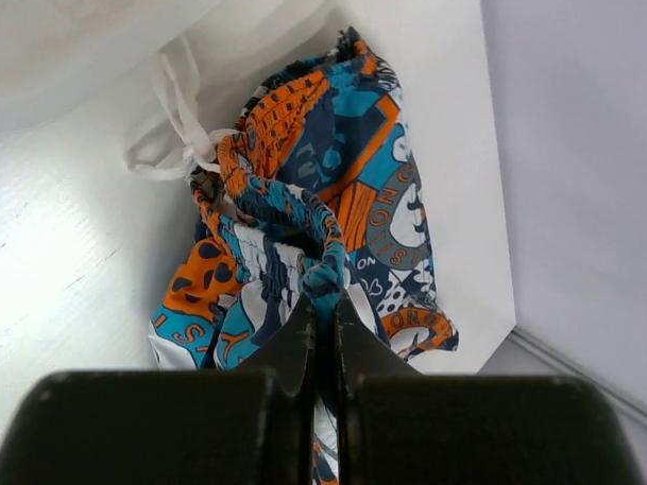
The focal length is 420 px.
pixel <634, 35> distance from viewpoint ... 14.1 inches
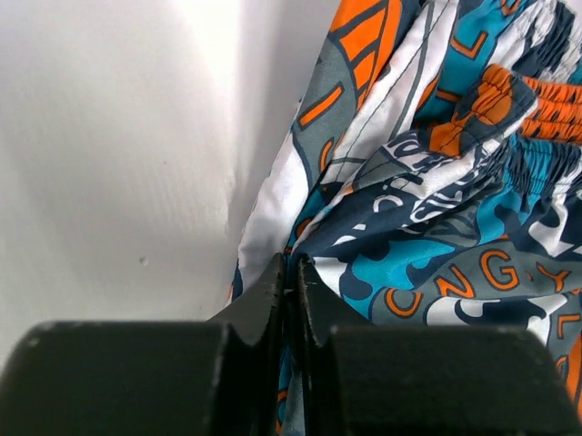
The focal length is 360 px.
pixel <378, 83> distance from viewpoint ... 5.7 inches
